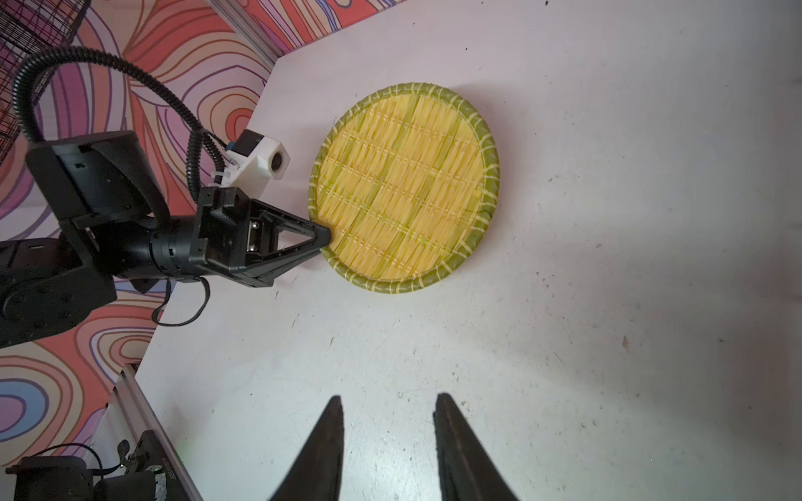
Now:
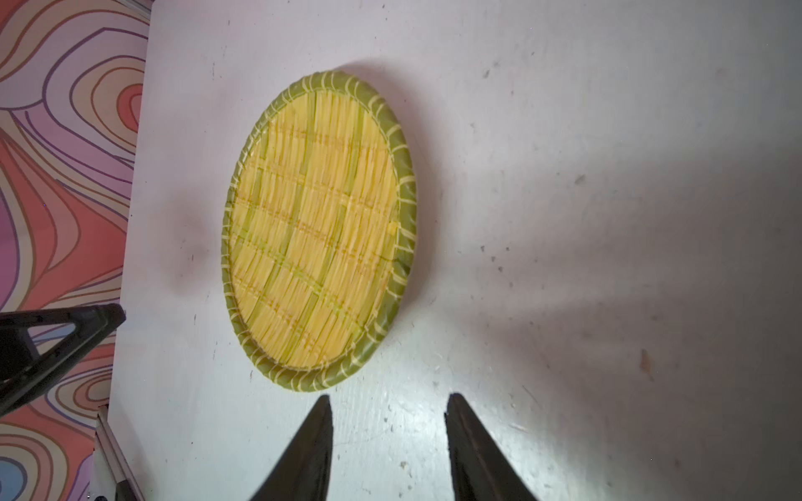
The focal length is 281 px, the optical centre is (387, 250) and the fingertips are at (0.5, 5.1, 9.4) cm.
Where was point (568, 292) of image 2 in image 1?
[587, 303]
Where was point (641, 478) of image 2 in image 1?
[618, 404]
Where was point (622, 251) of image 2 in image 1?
[618, 285]
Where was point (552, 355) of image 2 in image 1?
[574, 336]
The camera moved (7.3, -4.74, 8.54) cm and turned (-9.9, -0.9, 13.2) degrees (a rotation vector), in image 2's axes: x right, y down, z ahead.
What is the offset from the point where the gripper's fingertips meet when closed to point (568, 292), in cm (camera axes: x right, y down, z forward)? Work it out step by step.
In image 1: (587, 303)
Lens distortion: small
Corrected for the turn = (587, 303) rotated by (9.9, 0.9, -13.2) degrees = (594, 207)
Parallax in y = 207 - 292 = -85 px
Pixels from centre = 207 - 250 = -43 px
Depth = (focal length * move down - pixels from centre * move ahead) / parallax = (281 * (-4.74) - (-43) * 8.54) / (-85) = (-1331.94 - (-367.22)) / (-85) = -964.72 / (-85) = 11.3 cm
Right of the camera = (x - centre x) * depth / focal length = (568 - 387) * 11.3 / 281 = 7.3 cm
Down from the camera = (y - centre y) * depth / focal length = (292 - 250) * 11.3 / 281 = 1.7 cm
From the fingertips = (right, down, depth) - fingertips = (7.3, 1.7, 11.3) - (0.5, 5.1, 9.4) = (6.8, -3.4, 1.9) cm
Between the fingers? no
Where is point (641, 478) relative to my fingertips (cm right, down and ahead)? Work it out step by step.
In image 1: (618, 404)
Lens distortion: small
Corrected for the turn = (618, 404) rotated by (9.9, 0.9, -13.2) degrees = (634, 295)
Parallax in y = 295 - 478 = -183 px
Pixels from centre = 295 - 250 = 45 px
Depth = (focal length * move down - pixels from centre * move ahead) / parallax = (281 * (-4.74) - 45 * 8.54) / (-183) = (-1331.94 - 384.3) / (-183) = -1716.24 / (-183) = 9.4 cm
Right of the camera ≈ 8.6 cm
Down from the camera ≈ 7.1 cm
From the fingertips = (right, down, depth) - fingertips = (8.6, 7.1, 9.4) - (0.5, 5.1, 9.4) = (8.1, 2.0, 0.0) cm
Between the fingers? no
